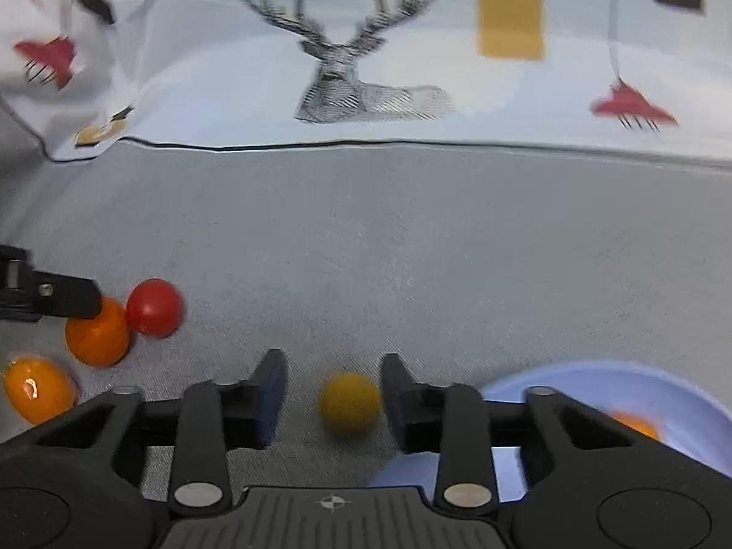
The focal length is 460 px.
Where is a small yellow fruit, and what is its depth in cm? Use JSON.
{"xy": [350, 399], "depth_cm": 18.7}
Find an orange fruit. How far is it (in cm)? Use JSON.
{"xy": [99, 341], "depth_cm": 20.9}
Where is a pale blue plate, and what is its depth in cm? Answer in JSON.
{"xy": [689, 418], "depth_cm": 14.3}
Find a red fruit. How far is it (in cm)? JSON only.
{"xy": [156, 310], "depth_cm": 22.5}
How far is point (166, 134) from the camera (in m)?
0.35
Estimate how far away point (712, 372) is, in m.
0.17
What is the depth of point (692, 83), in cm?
29.9
